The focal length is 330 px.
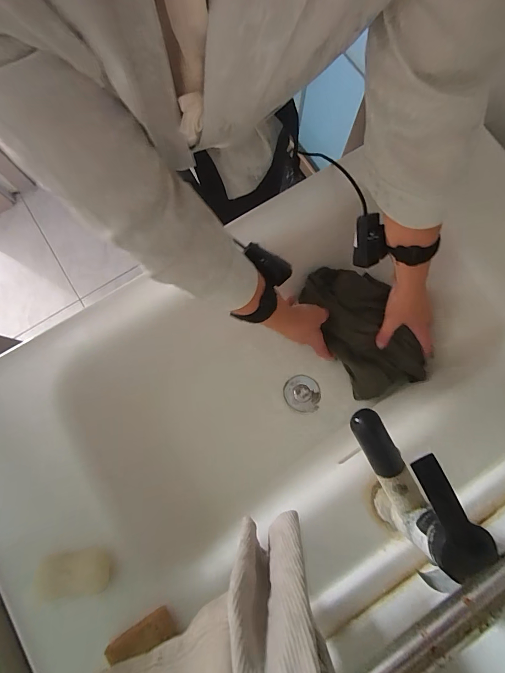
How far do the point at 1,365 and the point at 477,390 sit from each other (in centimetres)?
67.8

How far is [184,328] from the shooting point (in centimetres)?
56.2

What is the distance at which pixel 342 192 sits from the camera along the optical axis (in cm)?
51.3

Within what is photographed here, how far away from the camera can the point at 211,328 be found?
1.898 feet

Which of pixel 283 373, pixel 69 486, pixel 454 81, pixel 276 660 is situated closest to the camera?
pixel 276 660

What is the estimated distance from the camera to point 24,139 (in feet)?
0.644

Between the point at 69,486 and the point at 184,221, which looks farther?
the point at 69,486

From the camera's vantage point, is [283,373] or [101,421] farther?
[283,373]

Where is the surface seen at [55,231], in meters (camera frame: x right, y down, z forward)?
(-0.870, -0.462, 1.439)

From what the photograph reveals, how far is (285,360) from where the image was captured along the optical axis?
1.913 ft

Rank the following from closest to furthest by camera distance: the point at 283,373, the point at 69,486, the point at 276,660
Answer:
the point at 276,660
the point at 69,486
the point at 283,373

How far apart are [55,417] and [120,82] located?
41.4cm

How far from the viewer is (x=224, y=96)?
0.768 ft

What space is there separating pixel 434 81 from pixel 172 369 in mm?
476

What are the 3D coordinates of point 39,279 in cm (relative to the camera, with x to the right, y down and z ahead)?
(-91.4, -24.7, 140.3)

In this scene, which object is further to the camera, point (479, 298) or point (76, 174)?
point (479, 298)

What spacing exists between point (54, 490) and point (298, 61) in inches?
20.32

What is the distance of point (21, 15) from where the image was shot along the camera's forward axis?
146 mm

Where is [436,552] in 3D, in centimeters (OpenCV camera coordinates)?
(14.4, 16.9, 25.5)

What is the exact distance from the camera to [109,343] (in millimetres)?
493

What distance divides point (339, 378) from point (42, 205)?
60.21 inches

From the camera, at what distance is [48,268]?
1.411 meters

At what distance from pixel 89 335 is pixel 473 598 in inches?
19.27
